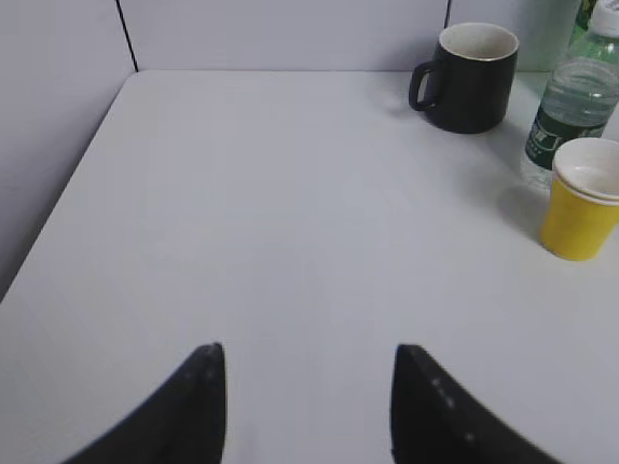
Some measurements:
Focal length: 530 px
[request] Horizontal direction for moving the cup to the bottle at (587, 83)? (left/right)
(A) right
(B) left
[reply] (A) right
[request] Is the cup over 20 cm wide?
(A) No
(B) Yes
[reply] (A) No
